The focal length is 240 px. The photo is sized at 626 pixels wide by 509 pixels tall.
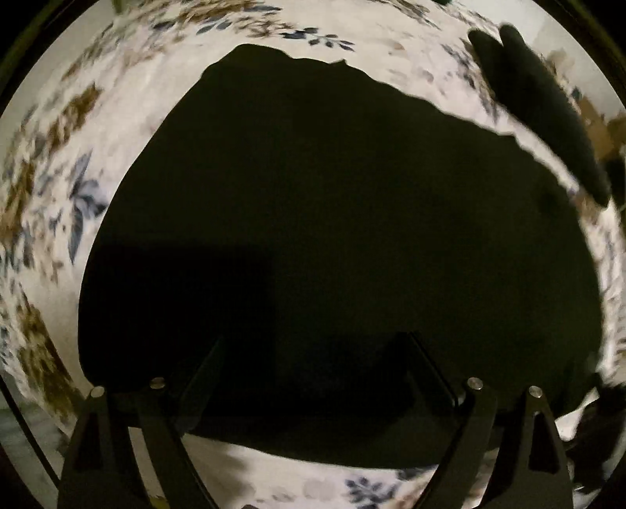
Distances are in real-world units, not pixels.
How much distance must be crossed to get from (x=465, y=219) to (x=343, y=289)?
100 mm

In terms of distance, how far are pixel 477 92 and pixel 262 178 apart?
0.926 ft

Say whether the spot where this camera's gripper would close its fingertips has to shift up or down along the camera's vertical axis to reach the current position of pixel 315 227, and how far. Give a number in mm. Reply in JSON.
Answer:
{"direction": "up", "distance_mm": 56}

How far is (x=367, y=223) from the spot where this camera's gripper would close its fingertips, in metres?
0.066

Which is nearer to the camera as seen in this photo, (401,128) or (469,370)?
(469,370)

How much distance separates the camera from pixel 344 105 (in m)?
0.146

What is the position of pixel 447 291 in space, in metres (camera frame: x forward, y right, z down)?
(0.128, 0.080, 0.015)

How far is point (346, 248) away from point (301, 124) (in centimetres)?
9.0

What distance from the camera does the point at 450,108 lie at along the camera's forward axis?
165mm

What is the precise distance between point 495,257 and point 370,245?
98 millimetres

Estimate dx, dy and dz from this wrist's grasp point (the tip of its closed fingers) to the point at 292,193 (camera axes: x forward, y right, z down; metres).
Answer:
(0.000, -0.013, -0.076)

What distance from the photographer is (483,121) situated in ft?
0.554

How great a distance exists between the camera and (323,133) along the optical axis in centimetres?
14.0

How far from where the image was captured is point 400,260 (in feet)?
0.424

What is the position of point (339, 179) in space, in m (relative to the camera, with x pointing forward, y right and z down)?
(0.135, 0.014, -0.052)

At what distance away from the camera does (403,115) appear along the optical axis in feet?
0.492

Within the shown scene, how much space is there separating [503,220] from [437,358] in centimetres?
13.4

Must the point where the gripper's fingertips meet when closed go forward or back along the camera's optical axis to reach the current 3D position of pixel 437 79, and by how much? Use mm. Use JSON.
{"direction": "forward", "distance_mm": 43}

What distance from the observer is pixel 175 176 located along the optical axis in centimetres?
12.5

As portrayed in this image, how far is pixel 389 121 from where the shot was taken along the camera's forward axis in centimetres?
14.7

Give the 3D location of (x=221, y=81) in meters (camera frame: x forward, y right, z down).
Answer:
(0.141, -0.077, -0.152)

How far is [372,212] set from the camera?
133 millimetres

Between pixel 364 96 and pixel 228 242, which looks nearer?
pixel 228 242

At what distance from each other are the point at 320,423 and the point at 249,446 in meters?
0.045
